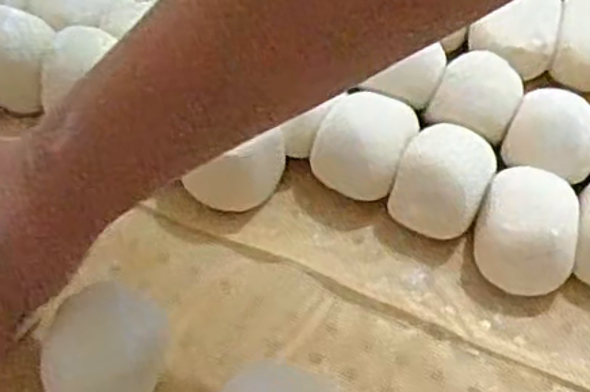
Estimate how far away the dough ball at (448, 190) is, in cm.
48.6
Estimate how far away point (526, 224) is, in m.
0.461
